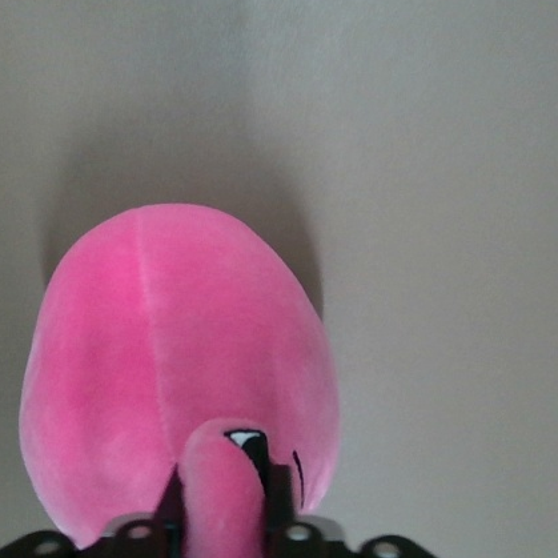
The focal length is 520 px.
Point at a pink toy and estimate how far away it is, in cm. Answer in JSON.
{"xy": [179, 336], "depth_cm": 20.1}
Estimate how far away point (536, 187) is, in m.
0.262
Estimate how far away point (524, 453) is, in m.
0.341
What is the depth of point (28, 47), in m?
0.231
